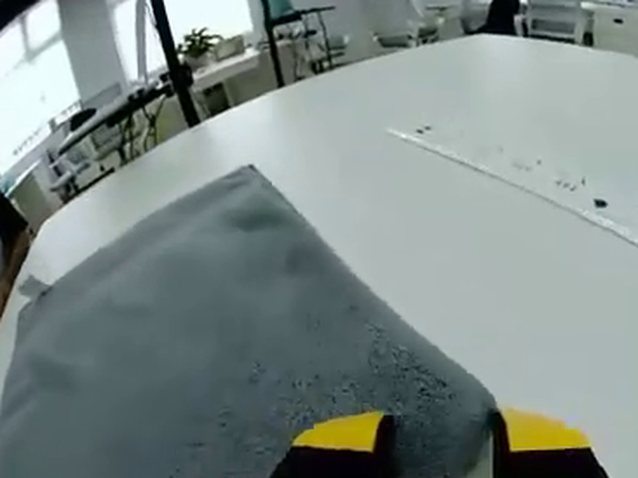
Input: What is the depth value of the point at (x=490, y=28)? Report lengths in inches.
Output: 80.9
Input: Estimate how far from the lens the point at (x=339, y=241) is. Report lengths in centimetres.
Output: 24.7
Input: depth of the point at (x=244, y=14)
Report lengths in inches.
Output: 155.0
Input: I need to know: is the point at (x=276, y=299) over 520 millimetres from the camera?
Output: nope
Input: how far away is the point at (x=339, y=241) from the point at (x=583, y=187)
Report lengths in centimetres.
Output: 18.0
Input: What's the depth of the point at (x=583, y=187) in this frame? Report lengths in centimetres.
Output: 21.3
